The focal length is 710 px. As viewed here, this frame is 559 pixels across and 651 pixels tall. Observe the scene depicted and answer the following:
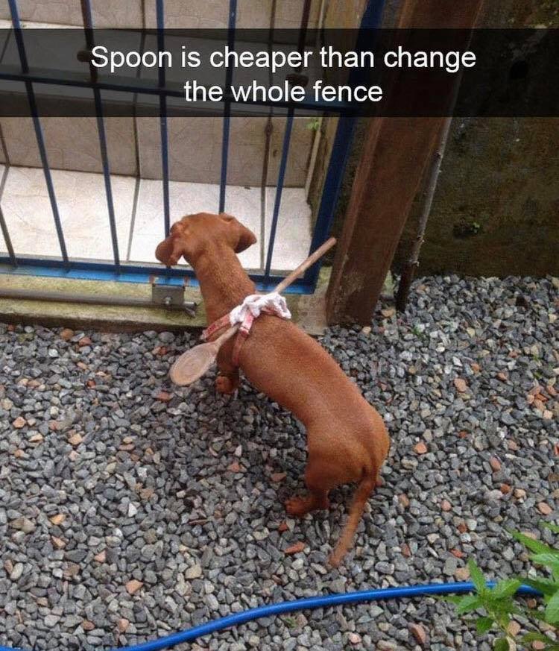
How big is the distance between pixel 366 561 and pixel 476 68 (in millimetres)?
1880

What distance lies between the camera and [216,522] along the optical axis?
8.61 ft

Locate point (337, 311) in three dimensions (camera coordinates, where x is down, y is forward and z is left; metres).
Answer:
(-0.06, 3.13, -0.26)

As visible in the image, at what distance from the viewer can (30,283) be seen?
3.14 meters

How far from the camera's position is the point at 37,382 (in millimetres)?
2930

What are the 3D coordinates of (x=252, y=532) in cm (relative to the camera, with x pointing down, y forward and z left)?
(77, 262, 10)

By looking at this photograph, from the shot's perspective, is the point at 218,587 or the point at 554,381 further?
the point at 554,381

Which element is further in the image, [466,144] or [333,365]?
[466,144]

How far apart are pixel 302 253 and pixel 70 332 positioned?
116 centimetres

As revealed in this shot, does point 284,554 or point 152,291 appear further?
point 152,291

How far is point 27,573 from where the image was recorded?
2.46 metres

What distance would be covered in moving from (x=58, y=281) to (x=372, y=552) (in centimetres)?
177

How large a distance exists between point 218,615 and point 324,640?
372 millimetres

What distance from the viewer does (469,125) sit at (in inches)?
113

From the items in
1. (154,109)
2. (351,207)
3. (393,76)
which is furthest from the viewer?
(154,109)

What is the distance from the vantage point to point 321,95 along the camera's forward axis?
255 centimetres

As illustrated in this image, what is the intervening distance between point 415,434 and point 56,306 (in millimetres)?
1635

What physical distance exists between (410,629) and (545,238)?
1935 mm

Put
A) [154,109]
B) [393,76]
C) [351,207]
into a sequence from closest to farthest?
1. [393,76]
2. [351,207]
3. [154,109]

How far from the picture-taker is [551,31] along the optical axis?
262 cm

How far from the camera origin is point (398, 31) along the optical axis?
2289mm

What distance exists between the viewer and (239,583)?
2.50 metres

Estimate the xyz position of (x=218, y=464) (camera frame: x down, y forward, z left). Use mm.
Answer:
(545, 2762, 238)
